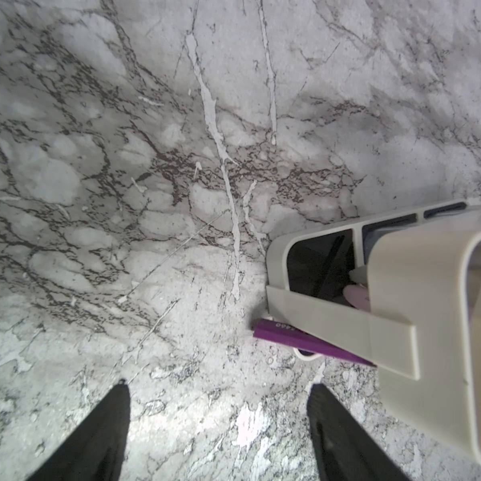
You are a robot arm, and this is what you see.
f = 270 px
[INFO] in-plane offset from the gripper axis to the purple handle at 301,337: right by 5.1cm, down by 3.0cm
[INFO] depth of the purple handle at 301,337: 15.9cm
